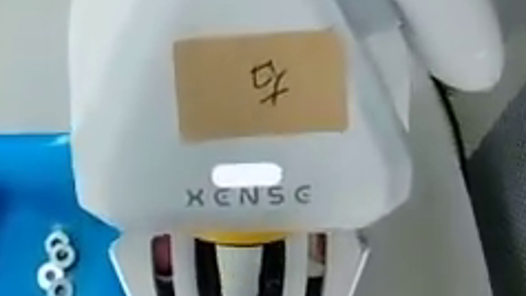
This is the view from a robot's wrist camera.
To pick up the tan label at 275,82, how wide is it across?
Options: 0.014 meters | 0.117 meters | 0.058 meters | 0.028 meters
0.014 meters

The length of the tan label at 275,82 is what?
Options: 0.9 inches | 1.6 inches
0.9 inches

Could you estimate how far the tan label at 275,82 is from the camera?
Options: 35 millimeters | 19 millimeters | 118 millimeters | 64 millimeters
64 millimeters

